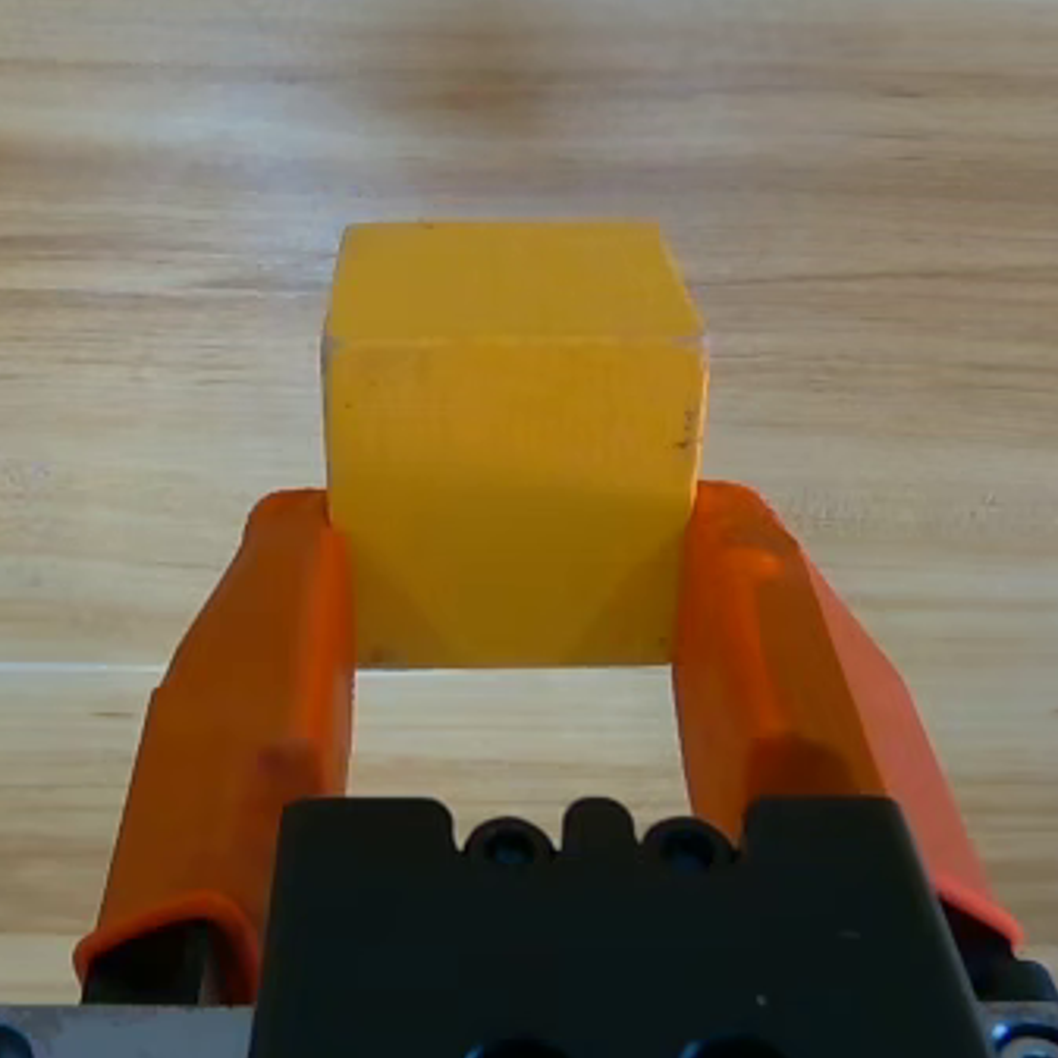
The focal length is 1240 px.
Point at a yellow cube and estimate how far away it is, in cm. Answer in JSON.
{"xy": [510, 359], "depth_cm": 12.6}
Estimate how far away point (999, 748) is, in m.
0.308
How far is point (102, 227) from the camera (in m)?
0.245
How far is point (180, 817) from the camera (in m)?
0.095
